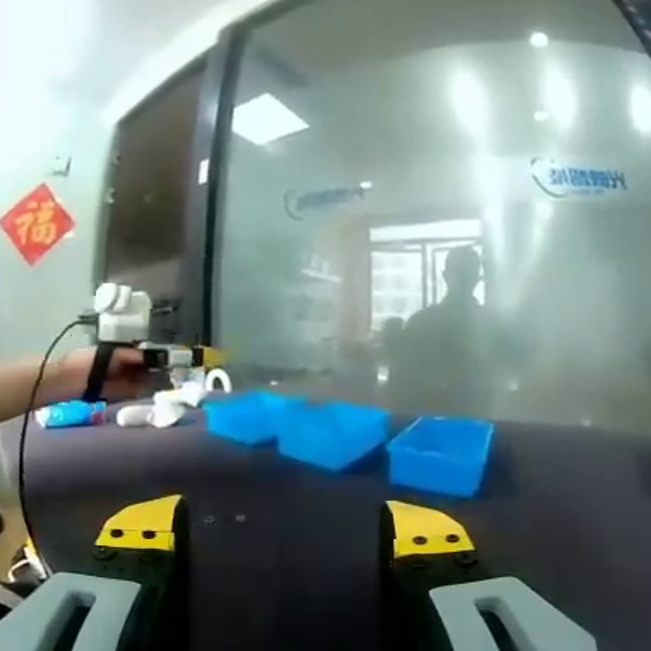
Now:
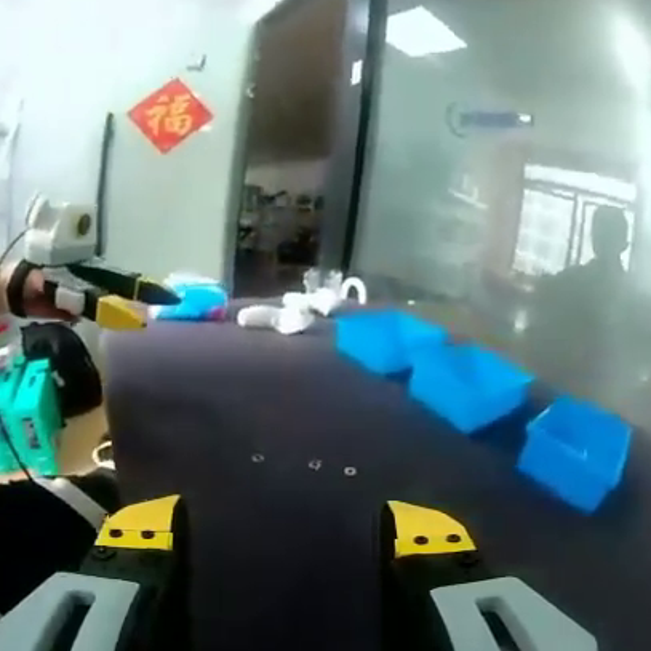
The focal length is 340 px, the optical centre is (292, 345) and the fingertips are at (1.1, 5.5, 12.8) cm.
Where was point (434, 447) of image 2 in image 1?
[312, 486]
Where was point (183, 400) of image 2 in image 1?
[87, 490]
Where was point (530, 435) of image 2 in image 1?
[392, 454]
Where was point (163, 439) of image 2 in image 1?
[76, 527]
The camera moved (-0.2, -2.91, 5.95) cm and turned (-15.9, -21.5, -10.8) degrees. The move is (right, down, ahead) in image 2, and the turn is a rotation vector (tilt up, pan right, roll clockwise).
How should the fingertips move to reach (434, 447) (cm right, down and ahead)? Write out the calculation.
In image 1: (312, 486)
Lens distortion: significant, but it mostly cancels in the depth
Without the rotation = (312, 486) rotated by (15.9, 21.5, 10.8) degrees = (423, 404)
Shift in y = 404 − 447 = -43 px
Pixels from centre = 404 − 345 = 59 px
Depth = (focal length × move down − pixels from centre × move ahead) ÷ shift = (340 × (-2.91) − 59 × 5.95) ÷ (-43) = (-989.4 − 351.05) ÷ (-43) = -1340.45 ÷ (-43) = 31.2 cm
Right of the camera ≈ 14.4 cm
Down from the camera ≈ 10.3 cm
From the fingertips = (right, down, depth) − fingertips = (14.4, 10.3, 31.2) − (1.1, 5.5, 12.8) = (13.3, 4.8, 18.4) cm
Between the fingers? no
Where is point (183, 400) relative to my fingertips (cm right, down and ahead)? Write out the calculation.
In image 1: (87, 490)
Lens distortion: too large to triangulate
Estimated depth ≈ 35.2 cm
Right of the camera ≈ -11.9 cm
Down from the camera ≈ 6.0 cm
From the fingertips = (right, down, depth) − fingertips = (-11.9, 6.0, 35.2) − (1.1, 5.5, 12.8) = (-13.0, 0.5, 22.4) cm
Between the fingers? no
